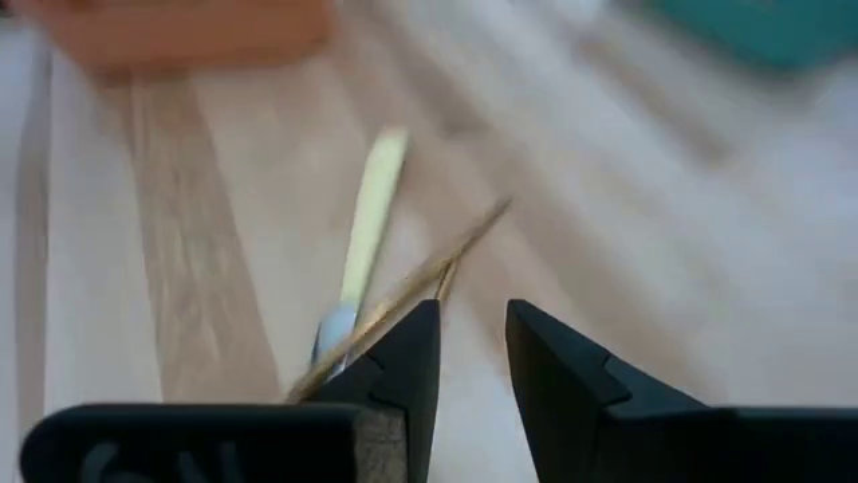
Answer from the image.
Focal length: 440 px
Looking at the image, how far left or right of the fingertips is the teal bin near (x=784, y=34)?
A. 8.7 inches to the right
B. 8.7 inches to the left
-> A.
Does the TCP fall short of the teal bin after 20 inches along its heading?
A. No
B. Yes
-> A.
